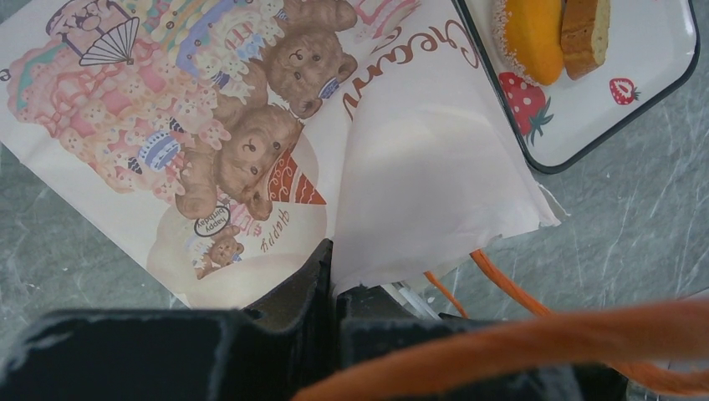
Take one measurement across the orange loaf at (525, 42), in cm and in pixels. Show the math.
Real size ≈ 5.4 cm
Opposite edges: (496, 42), (559, 42)
Apparent size = 559 − 496 = 63 px
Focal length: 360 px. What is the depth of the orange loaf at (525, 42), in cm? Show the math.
Depth = focal length × real size ÷ apparent size = 360 × 5.4 ÷ 63 = 30.9 cm
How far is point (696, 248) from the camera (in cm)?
50.0
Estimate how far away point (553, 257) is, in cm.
43.3
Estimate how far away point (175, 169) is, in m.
0.28
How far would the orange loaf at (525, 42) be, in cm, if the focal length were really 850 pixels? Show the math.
Depth = focal length × real size ÷ apparent size = 850 × 5.4 ÷ 63 = 72.9 cm
